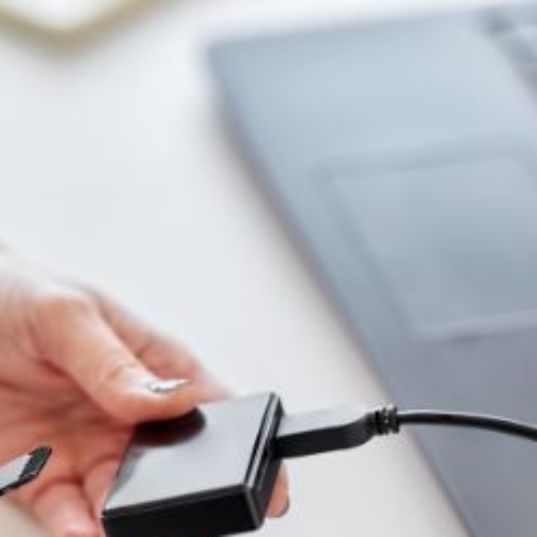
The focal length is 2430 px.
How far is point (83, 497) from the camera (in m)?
0.666
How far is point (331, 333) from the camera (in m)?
0.718
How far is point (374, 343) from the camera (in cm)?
70.0
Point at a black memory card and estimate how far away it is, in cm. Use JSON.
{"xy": [1, 482], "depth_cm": 61.0}
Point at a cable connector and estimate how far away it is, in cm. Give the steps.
Position in the image: (333, 430)
Endpoints: (274, 443), (400, 419)
Size in the image = √((400 − 274)² + (443 − 419)²) = 128 px
Actual size ≈ 3.2 cm
Distance from the camera = focal length × actual size / size in the image = 2430 × 3.2 / 128 = 60.8 cm
